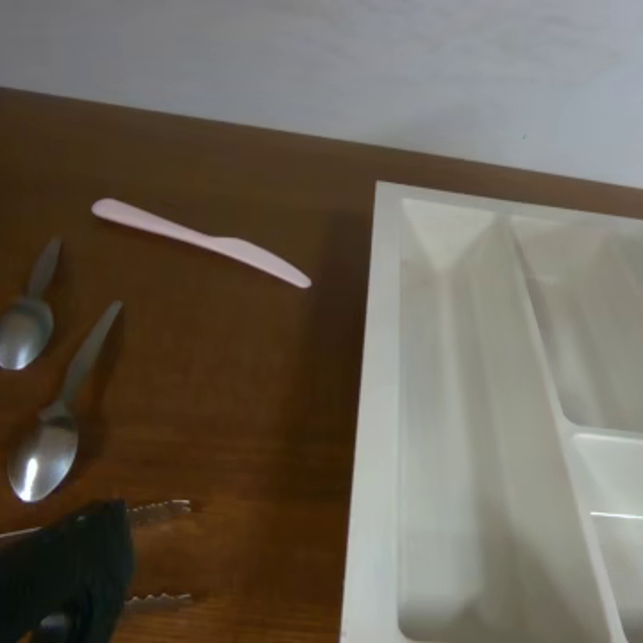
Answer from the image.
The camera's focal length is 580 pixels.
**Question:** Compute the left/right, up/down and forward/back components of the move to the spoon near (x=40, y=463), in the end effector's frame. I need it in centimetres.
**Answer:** You'd move 16.0 cm to the left, 9.3 cm down and 12.6 cm forward.

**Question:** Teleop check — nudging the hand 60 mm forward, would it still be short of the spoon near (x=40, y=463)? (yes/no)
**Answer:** Yes

